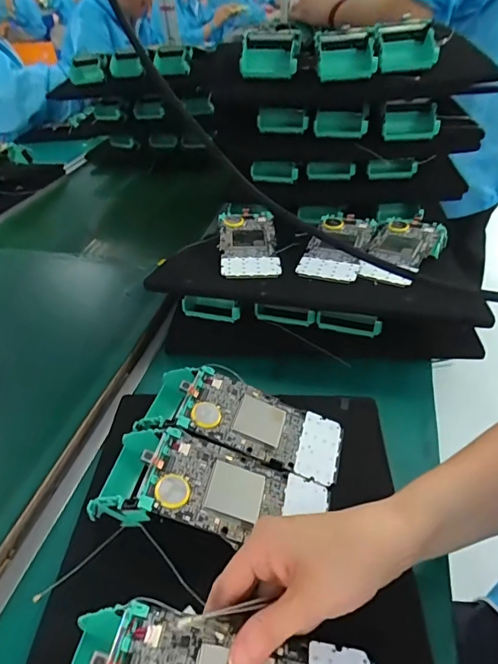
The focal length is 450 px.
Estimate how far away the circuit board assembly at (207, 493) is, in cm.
33.9
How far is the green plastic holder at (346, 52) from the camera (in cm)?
53.6
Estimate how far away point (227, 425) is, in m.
0.364
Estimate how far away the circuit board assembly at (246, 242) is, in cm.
53.7
